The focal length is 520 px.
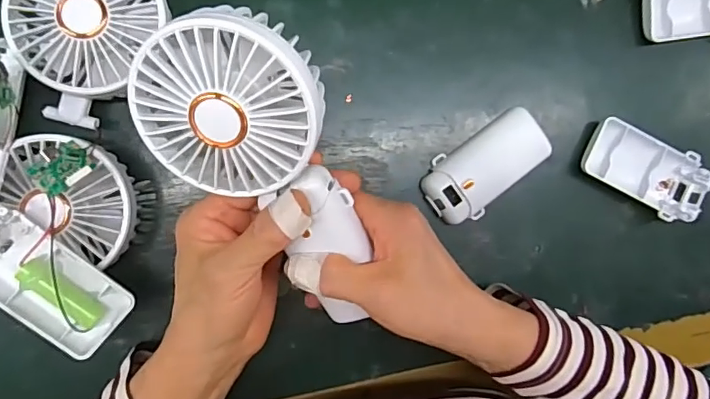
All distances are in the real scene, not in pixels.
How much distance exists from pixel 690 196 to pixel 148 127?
380mm

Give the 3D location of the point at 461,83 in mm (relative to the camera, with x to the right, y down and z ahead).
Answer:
(77, -83, 367)

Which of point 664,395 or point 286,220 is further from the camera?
point 664,395

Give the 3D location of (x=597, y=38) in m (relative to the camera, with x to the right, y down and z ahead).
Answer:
(0.181, -0.120, 0.379)

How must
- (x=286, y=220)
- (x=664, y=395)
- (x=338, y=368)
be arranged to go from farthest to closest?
(x=338, y=368) → (x=664, y=395) → (x=286, y=220)

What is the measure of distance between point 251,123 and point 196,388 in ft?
0.479

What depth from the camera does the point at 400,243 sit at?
0.267 m

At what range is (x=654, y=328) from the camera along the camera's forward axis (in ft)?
1.279

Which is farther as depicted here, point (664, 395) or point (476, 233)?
point (476, 233)

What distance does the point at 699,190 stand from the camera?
0.381 m

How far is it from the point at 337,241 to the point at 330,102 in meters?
0.121

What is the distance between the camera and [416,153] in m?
0.363

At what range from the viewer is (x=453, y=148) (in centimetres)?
36.6

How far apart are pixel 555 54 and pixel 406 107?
121 mm

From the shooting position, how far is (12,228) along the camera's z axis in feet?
0.957

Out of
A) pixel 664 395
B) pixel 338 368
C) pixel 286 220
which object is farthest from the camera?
pixel 338 368

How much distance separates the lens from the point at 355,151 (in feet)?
1.178

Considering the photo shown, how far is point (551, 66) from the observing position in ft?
1.233

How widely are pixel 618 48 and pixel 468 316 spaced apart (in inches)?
9.82

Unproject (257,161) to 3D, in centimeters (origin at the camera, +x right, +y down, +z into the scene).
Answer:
(-4.6, -1.8, 24.6)

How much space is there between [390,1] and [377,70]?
0.161 feet

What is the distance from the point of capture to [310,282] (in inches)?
10.52

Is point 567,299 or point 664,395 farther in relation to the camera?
point 567,299
